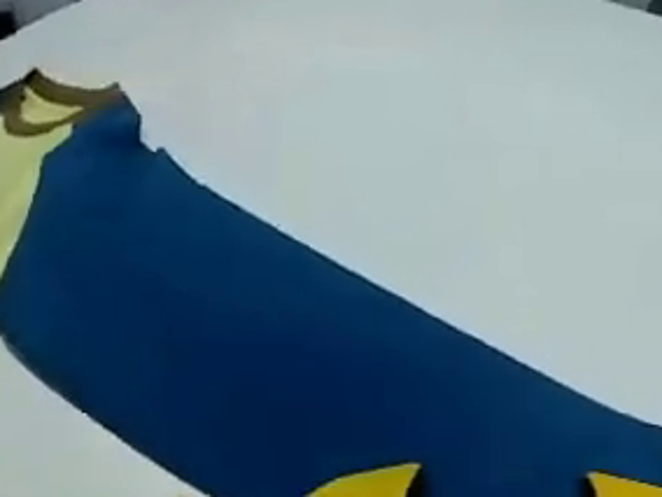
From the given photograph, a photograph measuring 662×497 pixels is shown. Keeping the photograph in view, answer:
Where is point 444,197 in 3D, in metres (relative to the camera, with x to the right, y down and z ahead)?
(0.060, -0.028, 0.259)

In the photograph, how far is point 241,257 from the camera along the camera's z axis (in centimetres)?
22.7

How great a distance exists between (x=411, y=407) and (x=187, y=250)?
0.128 metres

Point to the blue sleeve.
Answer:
(301, 355)

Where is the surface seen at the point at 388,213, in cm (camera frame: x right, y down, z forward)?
(2.9, -1.8, 25.1)

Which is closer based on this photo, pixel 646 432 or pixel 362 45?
pixel 646 432

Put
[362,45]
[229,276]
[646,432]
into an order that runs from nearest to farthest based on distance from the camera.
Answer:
1. [646,432]
2. [229,276]
3. [362,45]

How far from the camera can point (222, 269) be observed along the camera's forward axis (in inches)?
8.71

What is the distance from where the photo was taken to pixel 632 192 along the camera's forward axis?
261mm

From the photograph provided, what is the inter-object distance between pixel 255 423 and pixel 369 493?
0.080m

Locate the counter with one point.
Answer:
(651,204)

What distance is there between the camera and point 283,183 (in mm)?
273

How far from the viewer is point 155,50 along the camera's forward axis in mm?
457

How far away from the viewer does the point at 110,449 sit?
16.0 centimetres

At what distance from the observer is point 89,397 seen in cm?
17.5

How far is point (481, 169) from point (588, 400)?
160 millimetres

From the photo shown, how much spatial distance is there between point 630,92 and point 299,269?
37.0 cm

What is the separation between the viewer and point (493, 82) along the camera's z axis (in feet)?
1.248

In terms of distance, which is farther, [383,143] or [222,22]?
[222,22]
